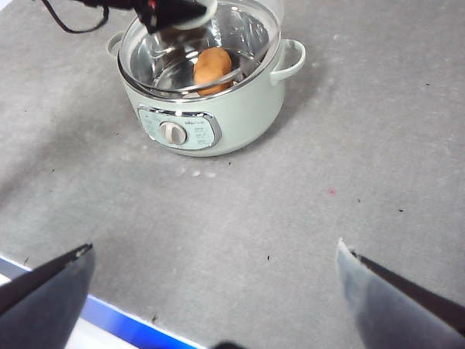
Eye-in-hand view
Q1. Determine the left-right offset of the pot near x=224, y=123 from the fingertips. Report lengths in m.
A1. right 0.003

Q2. Determine the left-right offset of the orange-brown potato near x=213, y=68 from the fingertips. Report lengths in m.
A2. left 0.013

Q3. Should the arm shift up or down, in the image from its camera, to be aimed at the orange-brown potato near x=213, y=68?
A3. up

